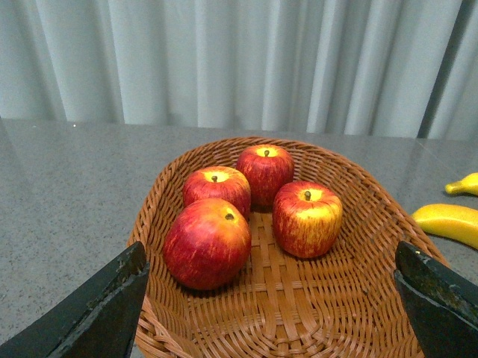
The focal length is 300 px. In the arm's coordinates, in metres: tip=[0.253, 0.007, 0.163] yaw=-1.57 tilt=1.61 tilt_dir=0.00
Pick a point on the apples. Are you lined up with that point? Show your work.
Apples: at (207, 242)
Spot straight below the gripper: below the picture
Error right in the picture ≈ -0.029 m
Error up in the picture ≈ 0.097 m
Picture right, in the arm's axes = (cos(yaw), sin(yaw)) = (cos(-1.57), sin(-1.57)) = (0.001, -1.000)
Picture up, in the arm's axes = (-sin(yaw), cos(yaw)) = (1.000, 0.001)
Move = error right × picture right + error up × picture up = -0.029 × (0.001, -1.000) + 0.097 × (1.000, 0.001) = (0.097, 0.029) m
New position = tip + move = (0.253, 0.007) + (0.097, 0.029) = (0.350, 0.036) m
Length of the move = √(0.097² + 0.029²) = 0.101 m
Lined up (within 0.02 m)? 0.101 ≥ 0.02, so no
